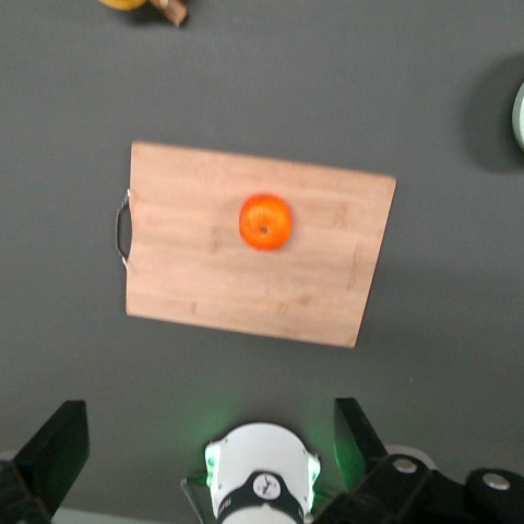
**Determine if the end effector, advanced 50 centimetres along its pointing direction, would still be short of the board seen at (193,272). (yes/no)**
no

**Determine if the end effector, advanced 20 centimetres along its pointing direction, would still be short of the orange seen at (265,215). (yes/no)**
yes

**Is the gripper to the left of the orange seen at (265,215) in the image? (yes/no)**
yes

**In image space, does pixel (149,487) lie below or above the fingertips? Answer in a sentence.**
In the photo, pixel (149,487) is below the fingertips.

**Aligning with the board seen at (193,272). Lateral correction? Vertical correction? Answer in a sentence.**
Aiming the tool tip at the board seen at (193,272) without moving forward requires 5.2 centimetres to the left and 1.8 centimetres up.

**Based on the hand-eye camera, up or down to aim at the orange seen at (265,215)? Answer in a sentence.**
Going by the hand-eye camera, the hand must shift toward the orange seen at (265,215) up.

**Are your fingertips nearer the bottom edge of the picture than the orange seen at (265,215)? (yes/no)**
Yes.

